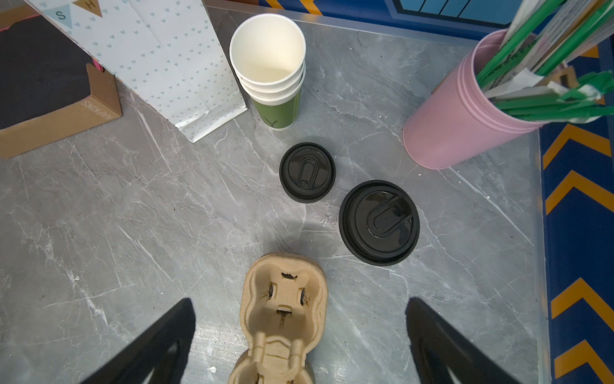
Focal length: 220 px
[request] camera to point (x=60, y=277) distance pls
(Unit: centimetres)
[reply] 33.5 centimetres.
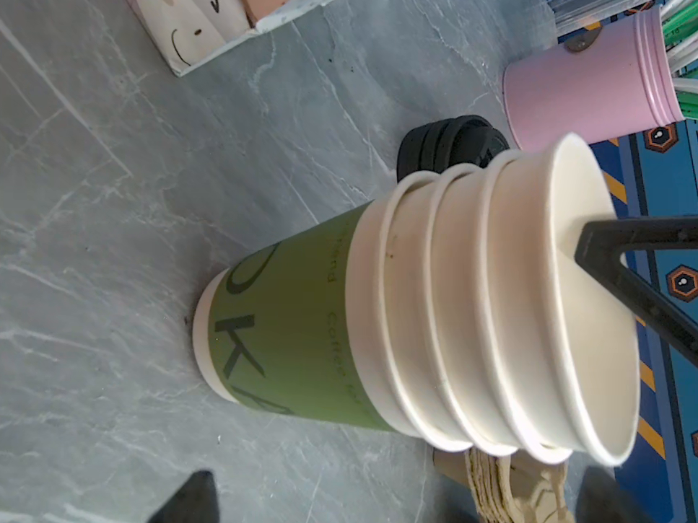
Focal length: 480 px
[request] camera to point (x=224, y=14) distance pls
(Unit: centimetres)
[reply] 19.4 centimetres.
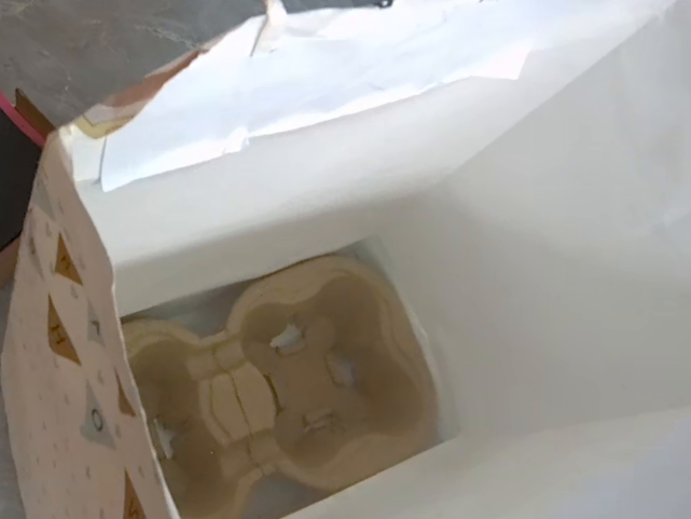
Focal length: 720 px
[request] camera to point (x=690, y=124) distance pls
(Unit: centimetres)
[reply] 27.5 centimetres.
